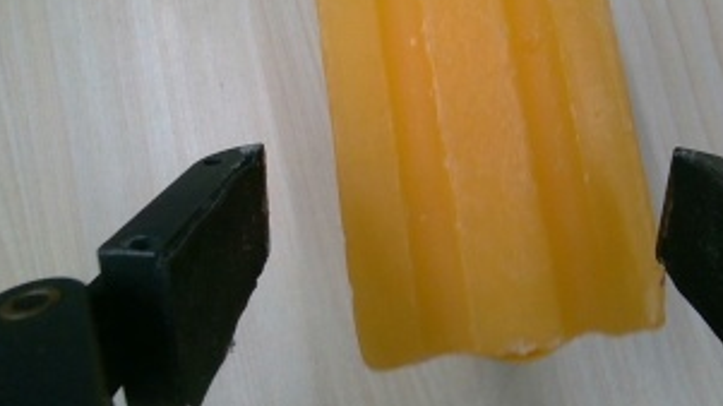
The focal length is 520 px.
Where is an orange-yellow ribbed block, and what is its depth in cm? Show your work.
Pixel: (500, 219)
Edges: (336, 152), (629, 114)
Size in the image = √((629 - 336)² + (152 - 114)²) = 295 px
Real size ≈ 7.1 cm
Distance = focal length · real size / size in the image = 520 · 7.1 / 295 = 12.5 cm
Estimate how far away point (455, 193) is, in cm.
12.1
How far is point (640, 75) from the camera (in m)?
0.209
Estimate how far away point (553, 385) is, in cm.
19.4
